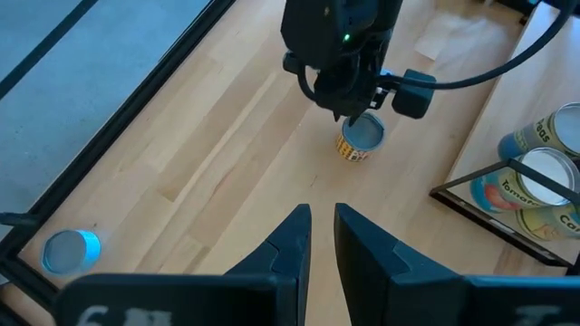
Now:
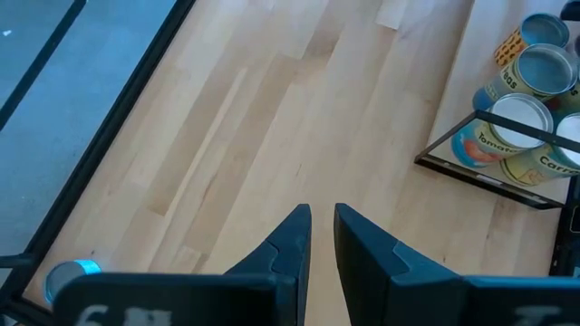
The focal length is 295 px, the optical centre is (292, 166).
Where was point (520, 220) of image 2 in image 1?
[525, 271]
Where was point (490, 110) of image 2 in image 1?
[520, 159]
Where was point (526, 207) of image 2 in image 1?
[533, 260]
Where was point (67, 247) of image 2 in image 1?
[71, 216]
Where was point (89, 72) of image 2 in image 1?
[114, 42]
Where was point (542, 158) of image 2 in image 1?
[562, 217]
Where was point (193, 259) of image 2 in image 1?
[194, 250]
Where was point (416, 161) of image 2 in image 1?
[431, 194]
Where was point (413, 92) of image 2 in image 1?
[440, 125]
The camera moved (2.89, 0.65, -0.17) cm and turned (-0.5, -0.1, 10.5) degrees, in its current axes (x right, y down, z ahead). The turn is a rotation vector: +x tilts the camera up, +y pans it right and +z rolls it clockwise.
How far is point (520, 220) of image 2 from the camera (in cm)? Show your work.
Match in image 1: (525, 271)
Lens distortion: small
Without the rotation = (525, 271) rotated by (0.5, 0.1, -10.5) degrees = (540, 224)
Parallax in x = 540 - 520 = 20 px
Pixels from centre = 540 - 292 = 248 px
Depth = (focal length × move right - pixels from centre × move ahead) / parallax = (295 × 2.89 - 248 × (-0.17)) / 20 = (852.55 - (-42.16)) / 20 = 894.71 / 20 = 44.7 cm
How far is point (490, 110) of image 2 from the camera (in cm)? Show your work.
Match in image 1: (520, 159)
Lens distortion: small
Without the rotation = (520, 159) rotated by (0.5, 0.1, -10.5) degrees = (516, 115)
Parallax in x = 516 - 490 = 26 px
Pixels from centre = 516 - 292 = 224 px
Depth = (focal length × move right - pixels from centre × move ahead) / parallax = (295 × 2.89 - 224 × (-0.17)) / 26 = (852.55 - (-38.08)) / 26 = 890.63 / 26 = 34.3 cm
